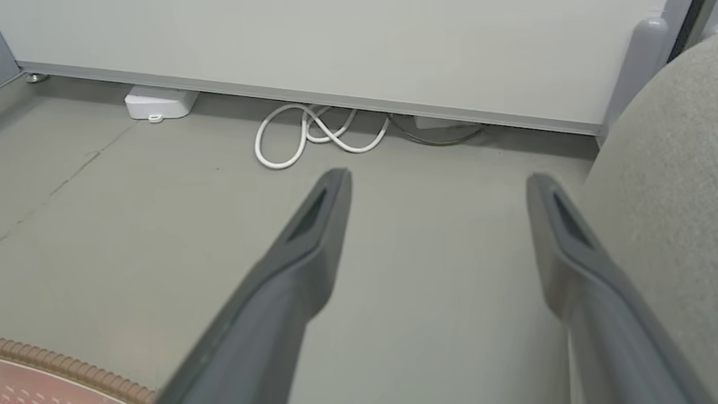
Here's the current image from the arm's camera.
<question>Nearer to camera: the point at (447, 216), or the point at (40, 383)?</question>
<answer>Looks like the point at (40, 383).</answer>
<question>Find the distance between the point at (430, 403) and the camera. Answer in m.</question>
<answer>I'd estimate 0.433 m.</answer>
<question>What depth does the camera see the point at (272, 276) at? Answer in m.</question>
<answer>Its depth is about 0.082 m.</answer>
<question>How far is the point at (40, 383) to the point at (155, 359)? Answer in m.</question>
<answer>Best guess: 0.154 m.</answer>
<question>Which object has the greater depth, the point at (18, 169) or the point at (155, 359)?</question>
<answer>The point at (18, 169).</answer>
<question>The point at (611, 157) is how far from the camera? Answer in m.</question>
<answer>Close to 0.301 m.</answer>
